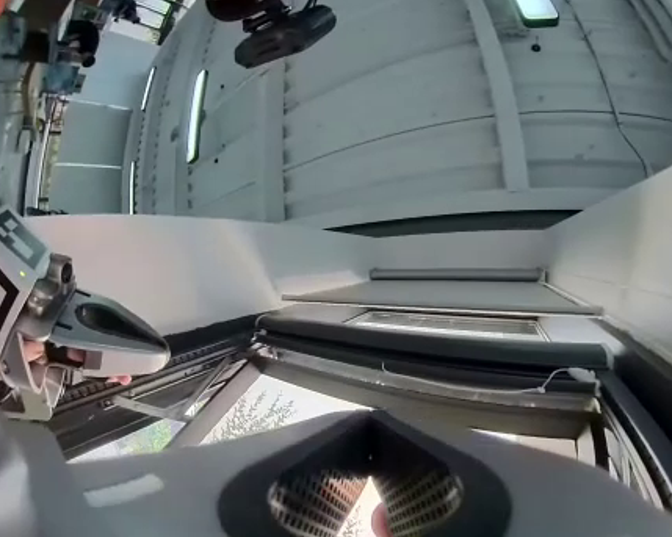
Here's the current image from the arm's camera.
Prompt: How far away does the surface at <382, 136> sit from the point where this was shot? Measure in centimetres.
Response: In camera coordinates, the surface at <382, 136> has a depth of 149.0 cm.

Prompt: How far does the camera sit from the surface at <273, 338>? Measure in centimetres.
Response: The distance from the camera to the surface at <273, 338> is 52.4 cm.

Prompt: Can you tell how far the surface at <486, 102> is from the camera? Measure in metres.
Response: The range from the camera to the surface at <486, 102> is 1.090 m.

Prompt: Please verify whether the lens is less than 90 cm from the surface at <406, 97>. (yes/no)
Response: no

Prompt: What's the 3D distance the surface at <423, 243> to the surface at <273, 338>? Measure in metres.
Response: The straight-line distance between the surface at <423, 243> and the surface at <273, 338> is 0.795 m.

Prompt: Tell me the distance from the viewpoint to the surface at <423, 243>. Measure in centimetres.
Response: From the lens, the surface at <423, 243> is about 104.1 cm away.

